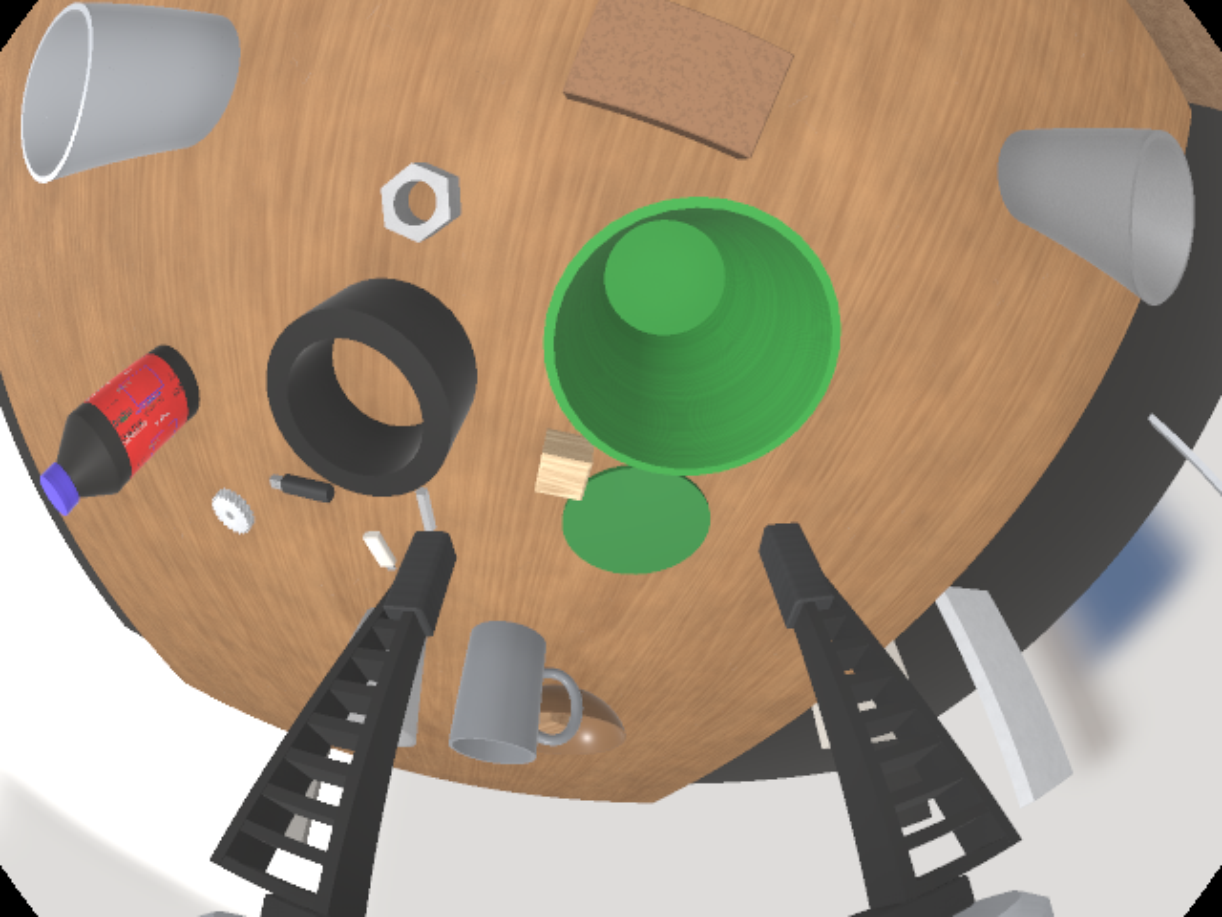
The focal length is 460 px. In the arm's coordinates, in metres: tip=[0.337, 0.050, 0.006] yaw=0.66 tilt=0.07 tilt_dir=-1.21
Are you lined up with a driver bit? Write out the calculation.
Driver bit: pixel (426, 509)
Where the gripper would land: (608, 446)
Error right in the picture ≈ -0.120 m
Error up in the picture ≈ -0.107 m
Picture right, in the arm's axes = (cos(yaw), sin(yaw)) = (cos(0.66), sin(0.66)) = (0.790, 0.613)
Picture up, in the arm's axes = (-sin(yaw), cos(yaw)) = (-0.613, 0.790)
Move = error right * picture right + error up * picture up = -0.120 * (0.790, 0.613) + (-0.107) * (-0.613, 0.790) = (-0.029, -0.158) m
New position = tip + move = (0.337, 0.050) + (-0.029, -0.158) = (0.308, -0.108) m
Length of the move = sqrt((-0.029)^2 + (-0.158)^2) = 0.161 m
Lined up (within 0.02 m)? 0.161 >= 0.02, so no
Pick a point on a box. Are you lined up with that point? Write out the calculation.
Box: pixel (678, 73)
Where the gripper would land: (608, 446)
Error right in the picture ≈ 0.028 m
Error up in the picture ≈ 0.126 m
Picture right, in the arm's axes = (cos(yaw), sin(yaw)) = (cos(0.66), sin(0.66)) = (0.790, 0.613)
Picture up, in the arm's axes = (-sin(yaw), cos(yaw)) = (-0.613, 0.790)
Move = error right * picture right + error up * picture up = 0.028 * (0.790, 0.613) + 0.126 * (-0.613, 0.790) = (-0.055, 0.117) m
New position = tip + move = (0.337, 0.050) + (-0.055, 0.117) = (0.282, 0.167) m
Length of the move = sqrt((-0.055)^2 + 0.117^2) = 0.129 m
Lined up (within 0.02 m)? 0.129 >= 0.02, so no
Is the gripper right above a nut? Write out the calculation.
Nut: pixel (401, 207)
Where the gripper would land: (608, 446)
Error right in the picture ≈ -0.094 m
Error up in the picture ≈ 0.076 m
Picture right, in the arm's axes = (cos(yaw), sin(yaw)) = (cos(0.66), sin(0.66)) = (0.790, 0.613)
Picture up, in the arm's axes = (-sin(yaw), cos(yaw)) = (-0.613, 0.790)
Move = error right * picture right + error up * picture up = -0.094 * (0.790, 0.613) + 0.076 * (-0.613, 0.790) = (-0.121, 0.002) m
New position = tip + move = (0.337, 0.050) + (-0.121, 0.002) = (0.216, 0.052) m
Length of the move = sqrt((-0.121)^2 + 0.002^2) = 0.121 m
Lined up (within 0.02 m)? 0.121 >= 0.02, so no
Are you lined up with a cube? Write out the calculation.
Cube: pixel (564, 465)
Where the gripper would land: (608, 446)
Error right in the picture ≈ -0.023 m
Error up in the picture ≈ -0.058 m
Picture right, in the arm's axes = (cos(yaw), sin(yaw)) = (cos(0.66), sin(0.66)) = (0.790, 0.613)
Picture up, in the arm's axes = (-sin(yaw), cos(yaw)) = (-0.613, 0.790)
Move = error right * picture right + error up * picture up = -0.023 * (0.790, 0.613) + (-0.058) * (-0.613, 0.790) = (0.017, -0.060) m
New position = tip + move = (0.337, 0.050) + (0.017, -0.060) = (0.354, -0.010) m
Length of the move = sqrt(0.017^2 + (-0.060)^2) = 0.062 m
Lined up (within 0.02 m)? 0.062 >= 0.02, so no
